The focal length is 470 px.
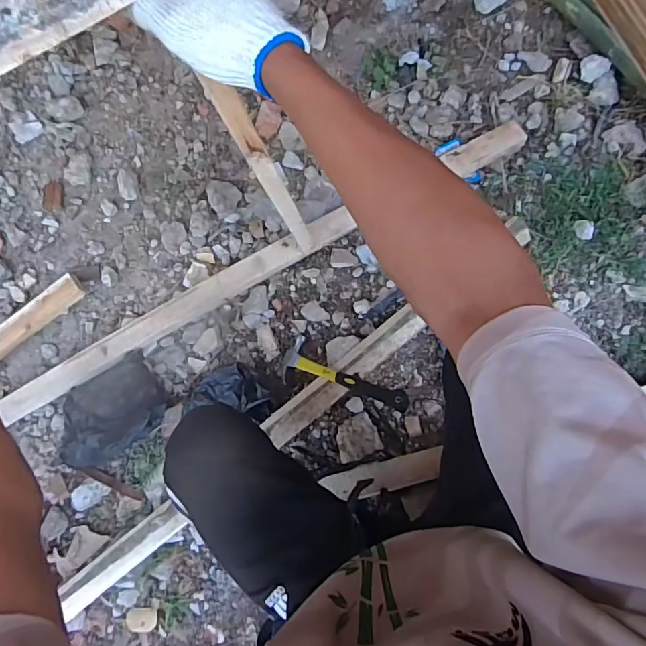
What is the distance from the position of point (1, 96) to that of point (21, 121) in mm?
66

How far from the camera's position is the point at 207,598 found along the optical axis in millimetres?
811

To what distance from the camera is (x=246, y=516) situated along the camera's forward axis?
0.608 meters

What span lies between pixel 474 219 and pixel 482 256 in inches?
0.92

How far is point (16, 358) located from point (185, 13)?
85.7cm

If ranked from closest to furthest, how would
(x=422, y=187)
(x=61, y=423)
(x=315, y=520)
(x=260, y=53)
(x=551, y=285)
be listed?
1. (x=422, y=187)
2. (x=260, y=53)
3. (x=315, y=520)
4. (x=551, y=285)
5. (x=61, y=423)

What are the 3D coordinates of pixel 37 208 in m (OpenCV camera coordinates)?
(-0.614, -0.245, 1.000)

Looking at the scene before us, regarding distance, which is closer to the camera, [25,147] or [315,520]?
[315,520]

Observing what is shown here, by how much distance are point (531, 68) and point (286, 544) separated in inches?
38.87

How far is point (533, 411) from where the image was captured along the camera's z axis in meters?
0.236

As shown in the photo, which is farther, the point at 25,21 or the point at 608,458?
the point at 25,21

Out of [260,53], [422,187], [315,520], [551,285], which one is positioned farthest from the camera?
[551,285]

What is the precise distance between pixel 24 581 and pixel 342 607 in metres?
0.223

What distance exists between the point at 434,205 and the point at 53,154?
1.025 meters

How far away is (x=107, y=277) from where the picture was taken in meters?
0.953

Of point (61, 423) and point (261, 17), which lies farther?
point (61, 423)

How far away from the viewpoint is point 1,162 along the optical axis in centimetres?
102.1

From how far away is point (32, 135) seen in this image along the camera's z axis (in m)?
1.037

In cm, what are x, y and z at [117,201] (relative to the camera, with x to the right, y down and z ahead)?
(-43.8, -25.9, 99.2)

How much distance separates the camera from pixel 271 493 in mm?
627

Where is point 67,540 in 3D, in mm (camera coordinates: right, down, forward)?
(-475, 404, 865)

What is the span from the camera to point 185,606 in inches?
32.01

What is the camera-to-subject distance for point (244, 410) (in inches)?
32.84
